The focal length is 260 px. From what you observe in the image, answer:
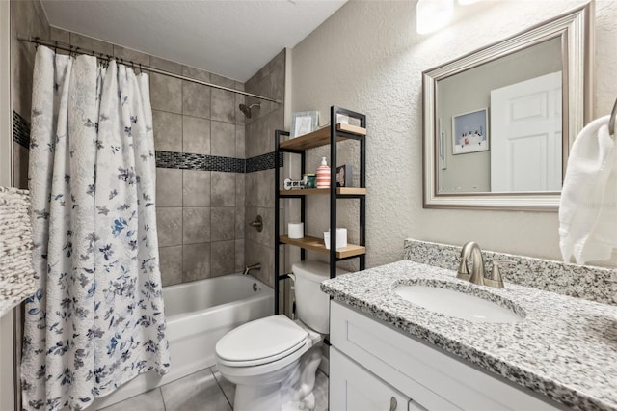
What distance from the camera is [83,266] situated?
4.15 ft

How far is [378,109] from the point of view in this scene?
1.38 m

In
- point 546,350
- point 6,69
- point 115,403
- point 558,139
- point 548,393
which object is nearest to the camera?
point 548,393

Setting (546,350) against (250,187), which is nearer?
(546,350)

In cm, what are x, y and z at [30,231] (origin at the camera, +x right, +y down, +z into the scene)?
(-106, 10, 98)

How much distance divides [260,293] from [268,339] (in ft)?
2.87

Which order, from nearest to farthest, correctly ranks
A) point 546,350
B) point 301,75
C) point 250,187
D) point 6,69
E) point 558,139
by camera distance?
1. point 546,350
2. point 558,139
3. point 6,69
4. point 301,75
5. point 250,187

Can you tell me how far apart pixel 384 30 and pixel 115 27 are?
182cm

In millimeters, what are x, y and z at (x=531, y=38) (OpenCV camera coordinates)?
(750, -562, 864)

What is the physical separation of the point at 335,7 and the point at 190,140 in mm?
1565

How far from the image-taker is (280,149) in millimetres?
1743

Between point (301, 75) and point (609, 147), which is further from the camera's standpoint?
point (301, 75)

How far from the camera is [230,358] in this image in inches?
44.8

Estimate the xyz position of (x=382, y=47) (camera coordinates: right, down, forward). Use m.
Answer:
(0.39, -0.84, 1.37)

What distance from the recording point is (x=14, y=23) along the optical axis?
1.17 meters

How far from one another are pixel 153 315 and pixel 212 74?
209 cm

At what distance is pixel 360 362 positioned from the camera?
2.63 feet

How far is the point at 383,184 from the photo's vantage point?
135 cm

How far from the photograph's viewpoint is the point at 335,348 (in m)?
0.89

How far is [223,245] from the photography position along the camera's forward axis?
2510mm

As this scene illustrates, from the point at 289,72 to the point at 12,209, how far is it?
1.80m

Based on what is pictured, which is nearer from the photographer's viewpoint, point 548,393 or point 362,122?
point 548,393

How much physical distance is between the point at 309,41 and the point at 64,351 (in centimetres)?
235
